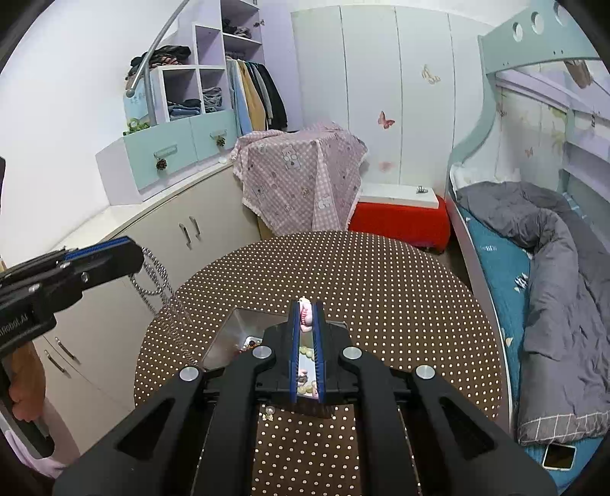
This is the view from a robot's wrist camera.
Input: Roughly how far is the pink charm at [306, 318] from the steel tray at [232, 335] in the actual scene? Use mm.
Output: Close to 194 millimetres.
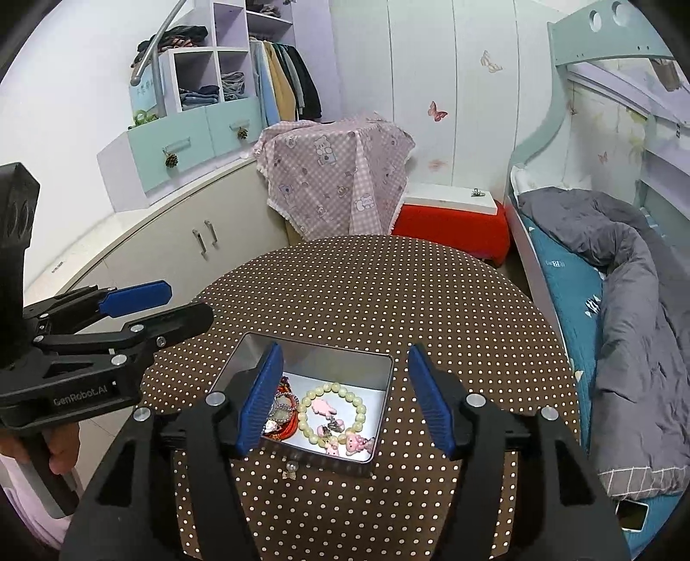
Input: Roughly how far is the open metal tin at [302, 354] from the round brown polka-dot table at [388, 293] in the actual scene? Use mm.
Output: Close to 169 millimetres.
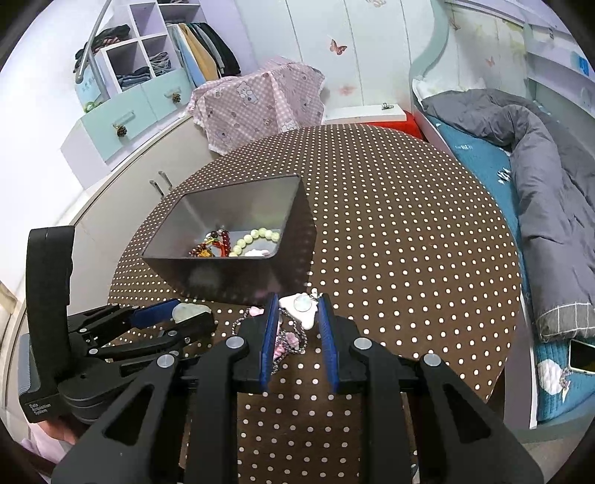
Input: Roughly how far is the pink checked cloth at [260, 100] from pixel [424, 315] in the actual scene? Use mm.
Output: Close to 1093 millimetres.
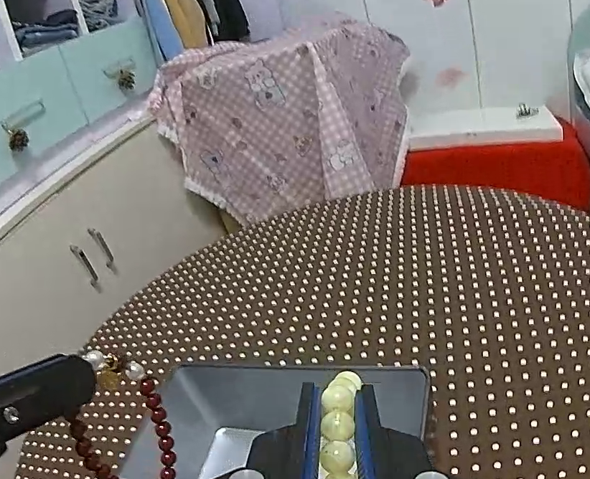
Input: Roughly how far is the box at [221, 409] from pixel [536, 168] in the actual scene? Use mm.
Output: Close to 1391 millimetres.
